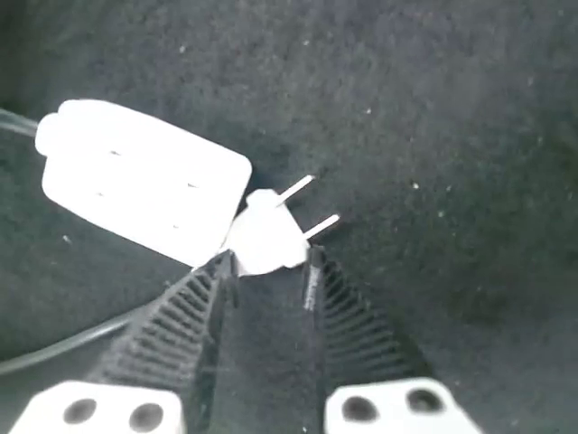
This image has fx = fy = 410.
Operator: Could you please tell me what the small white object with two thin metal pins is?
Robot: It is a two-prong electrical plug.
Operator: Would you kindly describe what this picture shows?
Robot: A gripper with dark ridged fingers is at a white two-prong plug beside a white outlet strip on a dark, speckled surface.
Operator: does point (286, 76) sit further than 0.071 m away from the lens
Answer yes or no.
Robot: yes
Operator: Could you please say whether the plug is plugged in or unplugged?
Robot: Unplugged
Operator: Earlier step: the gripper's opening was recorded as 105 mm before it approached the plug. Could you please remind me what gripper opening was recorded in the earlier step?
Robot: 105 mm
